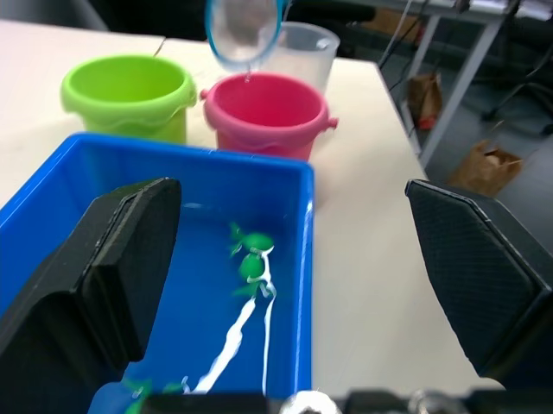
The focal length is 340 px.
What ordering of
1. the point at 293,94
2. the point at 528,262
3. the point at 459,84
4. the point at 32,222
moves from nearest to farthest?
the point at 528,262, the point at 32,222, the point at 293,94, the point at 459,84

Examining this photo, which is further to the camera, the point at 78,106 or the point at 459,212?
the point at 78,106

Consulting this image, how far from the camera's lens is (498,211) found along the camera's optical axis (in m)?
0.070

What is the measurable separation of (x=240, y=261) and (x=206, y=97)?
5.59 inches

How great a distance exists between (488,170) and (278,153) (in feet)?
4.202

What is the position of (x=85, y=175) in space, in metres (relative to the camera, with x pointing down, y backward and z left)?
(-0.026, -0.260, 0.145)

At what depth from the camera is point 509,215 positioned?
70 mm

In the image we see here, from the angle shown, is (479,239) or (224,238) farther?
(224,238)

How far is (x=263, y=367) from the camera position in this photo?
0.651 feet

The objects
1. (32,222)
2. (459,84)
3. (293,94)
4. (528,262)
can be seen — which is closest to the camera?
(528,262)

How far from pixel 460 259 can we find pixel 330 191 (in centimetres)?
27.8

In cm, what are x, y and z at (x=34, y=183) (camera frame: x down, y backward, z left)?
(-1.6, -21.2, 15.1)

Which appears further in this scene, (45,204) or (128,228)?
(45,204)

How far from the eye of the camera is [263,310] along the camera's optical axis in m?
0.224

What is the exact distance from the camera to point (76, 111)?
0.273 metres

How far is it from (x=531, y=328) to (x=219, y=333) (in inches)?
7.00

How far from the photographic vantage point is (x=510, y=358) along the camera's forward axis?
6.3 cm

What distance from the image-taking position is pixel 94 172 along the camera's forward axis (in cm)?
26.7

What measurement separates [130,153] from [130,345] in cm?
21.8

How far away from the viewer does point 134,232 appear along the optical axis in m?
0.063

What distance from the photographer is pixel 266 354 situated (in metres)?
0.204

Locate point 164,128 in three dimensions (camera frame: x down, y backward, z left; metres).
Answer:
(-0.068, -0.288, 0.094)

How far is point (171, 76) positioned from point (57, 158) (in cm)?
13.9
